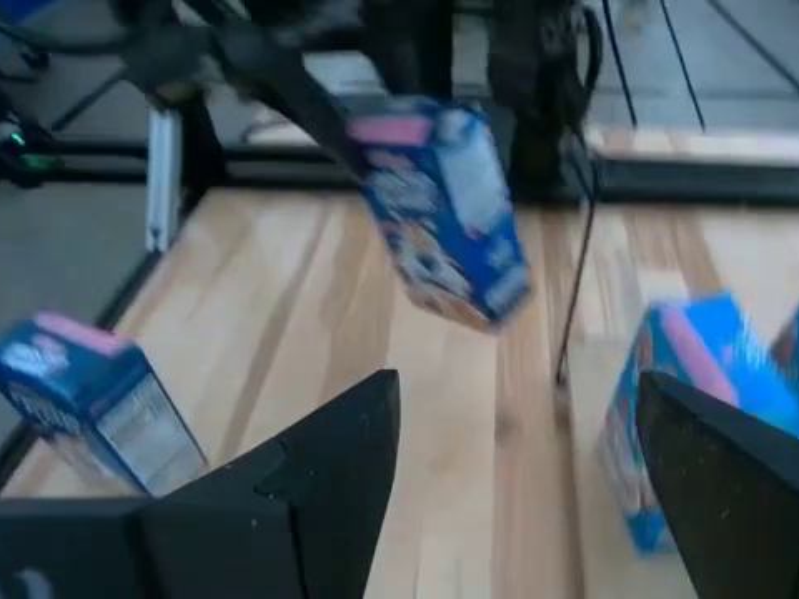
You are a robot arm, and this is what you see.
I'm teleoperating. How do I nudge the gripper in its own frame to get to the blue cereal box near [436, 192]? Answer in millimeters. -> Go 27mm left, 12mm up and 178mm forward.
